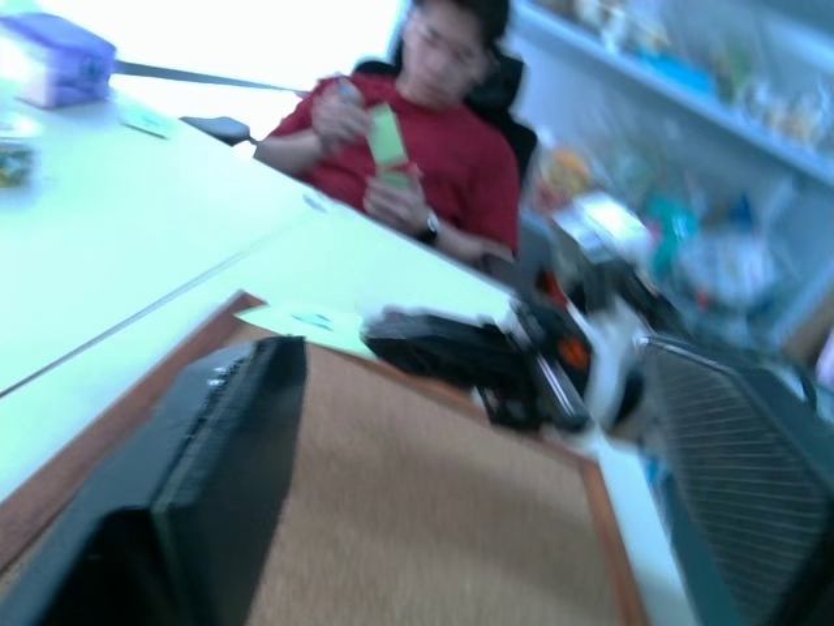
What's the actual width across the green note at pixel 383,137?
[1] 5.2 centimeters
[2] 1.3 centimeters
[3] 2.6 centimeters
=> [1]
